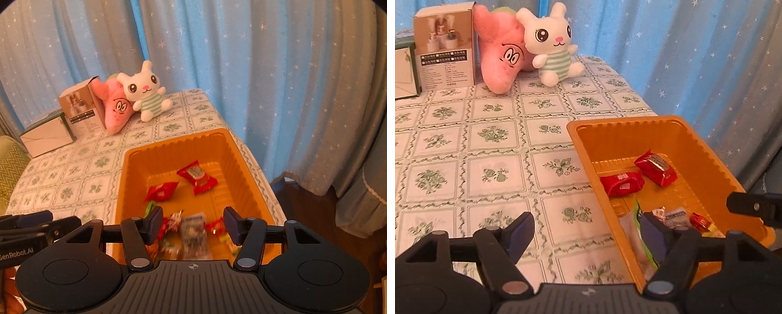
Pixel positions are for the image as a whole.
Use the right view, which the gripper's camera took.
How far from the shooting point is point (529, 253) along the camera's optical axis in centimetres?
27.2

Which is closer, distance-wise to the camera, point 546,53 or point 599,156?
point 599,156

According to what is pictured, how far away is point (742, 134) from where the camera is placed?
102.0cm

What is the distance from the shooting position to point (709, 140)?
1.140 metres

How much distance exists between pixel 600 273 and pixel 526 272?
0.279ft

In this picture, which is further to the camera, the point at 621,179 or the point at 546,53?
the point at 546,53

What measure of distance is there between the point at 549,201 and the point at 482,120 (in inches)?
8.48

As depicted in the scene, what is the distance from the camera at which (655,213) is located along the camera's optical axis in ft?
1.023

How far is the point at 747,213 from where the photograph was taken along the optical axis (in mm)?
174

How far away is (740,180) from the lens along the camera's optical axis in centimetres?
122.5

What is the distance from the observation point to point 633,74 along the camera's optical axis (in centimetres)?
88.2

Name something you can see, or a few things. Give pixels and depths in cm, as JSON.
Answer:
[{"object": "white rabbit plush", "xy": [551, 44], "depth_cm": 49.9}, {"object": "product box", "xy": [446, 47], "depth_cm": 43.5}, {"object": "flower-patterned tablecloth", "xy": [439, 159], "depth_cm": 34.5}, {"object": "red wrapped date candy", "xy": [656, 168], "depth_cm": 37.3}, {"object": "orange plastic tray", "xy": [707, 159], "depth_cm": 36.3}, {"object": "pink plush", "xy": [502, 53], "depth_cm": 49.7}]

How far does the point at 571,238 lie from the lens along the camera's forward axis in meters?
0.295

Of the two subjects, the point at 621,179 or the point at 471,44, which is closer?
the point at 621,179

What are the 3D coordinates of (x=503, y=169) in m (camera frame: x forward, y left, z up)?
(0.357, 0.127, -0.020)

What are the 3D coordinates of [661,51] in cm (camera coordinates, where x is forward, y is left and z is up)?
(81.7, -26.6, 38.2)

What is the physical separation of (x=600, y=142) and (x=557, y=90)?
231 mm

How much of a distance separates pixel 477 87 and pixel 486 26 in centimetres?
14.4
